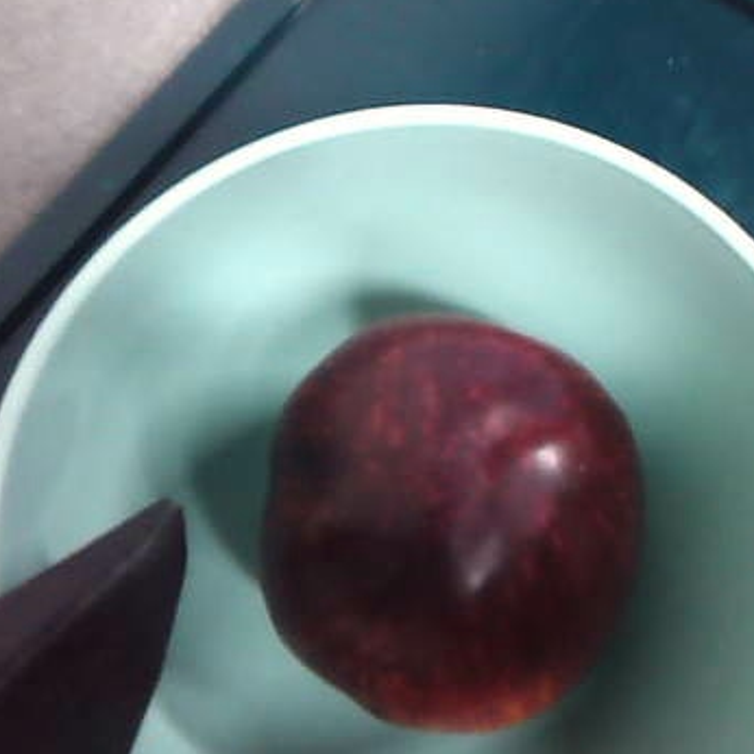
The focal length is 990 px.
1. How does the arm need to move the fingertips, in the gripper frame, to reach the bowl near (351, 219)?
left by 26 mm, up by 21 mm and forward by 62 mm
